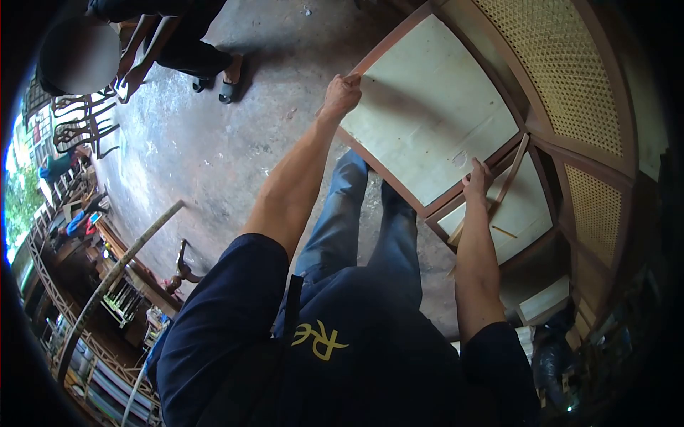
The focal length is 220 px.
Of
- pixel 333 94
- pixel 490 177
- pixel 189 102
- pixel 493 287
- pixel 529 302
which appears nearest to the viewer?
pixel 493 287

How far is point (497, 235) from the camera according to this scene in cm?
64.7

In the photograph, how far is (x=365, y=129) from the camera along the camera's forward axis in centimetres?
56.4

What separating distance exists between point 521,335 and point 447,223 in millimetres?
1348

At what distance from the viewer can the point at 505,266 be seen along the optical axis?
73.9cm

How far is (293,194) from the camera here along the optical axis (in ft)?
1.045

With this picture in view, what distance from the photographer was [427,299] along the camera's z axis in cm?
158.0

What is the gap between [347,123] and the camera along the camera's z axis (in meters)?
0.561

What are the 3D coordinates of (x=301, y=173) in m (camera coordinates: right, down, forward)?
(-0.058, -0.049, 0.334)

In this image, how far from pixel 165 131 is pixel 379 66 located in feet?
5.393

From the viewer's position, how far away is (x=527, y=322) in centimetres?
100.0

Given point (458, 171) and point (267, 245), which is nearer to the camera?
point (267, 245)

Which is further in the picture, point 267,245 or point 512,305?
point 512,305

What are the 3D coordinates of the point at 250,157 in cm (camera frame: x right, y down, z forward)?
(-52.0, -27.9, 119.8)

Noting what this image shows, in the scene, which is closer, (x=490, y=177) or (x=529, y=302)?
(x=490, y=177)

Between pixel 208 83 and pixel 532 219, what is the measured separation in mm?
1712

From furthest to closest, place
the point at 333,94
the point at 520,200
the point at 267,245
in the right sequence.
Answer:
1. the point at 520,200
2. the point at 333,94
3. the point at 267,245

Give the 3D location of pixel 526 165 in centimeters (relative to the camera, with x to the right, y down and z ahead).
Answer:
(59.2, -12.5, 49.5)

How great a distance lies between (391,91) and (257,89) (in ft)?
2.612

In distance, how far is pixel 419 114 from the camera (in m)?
0.511

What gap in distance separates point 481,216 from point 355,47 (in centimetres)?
84.1

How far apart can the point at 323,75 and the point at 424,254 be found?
1.198 metres

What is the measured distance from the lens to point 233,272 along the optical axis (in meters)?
0.193
